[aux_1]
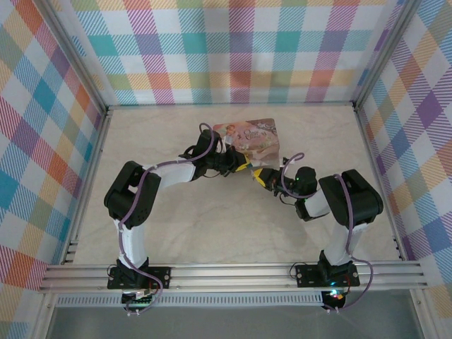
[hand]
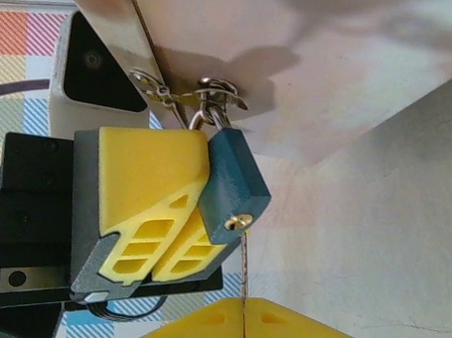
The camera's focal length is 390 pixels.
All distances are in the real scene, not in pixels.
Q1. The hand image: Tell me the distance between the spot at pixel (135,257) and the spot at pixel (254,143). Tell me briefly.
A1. Around 7.1cm.

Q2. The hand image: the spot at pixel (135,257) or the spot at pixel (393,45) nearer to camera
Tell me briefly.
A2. The spot at pixel (393,45).

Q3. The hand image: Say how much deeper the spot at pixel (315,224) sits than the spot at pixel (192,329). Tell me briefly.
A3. by 26.5cm

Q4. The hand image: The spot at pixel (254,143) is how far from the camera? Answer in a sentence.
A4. It's 16.9cm away.

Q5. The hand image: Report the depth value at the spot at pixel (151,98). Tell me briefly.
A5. About 13.1cm from the camera.

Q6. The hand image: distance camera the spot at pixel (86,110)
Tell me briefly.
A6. Depth: 17.7cm.

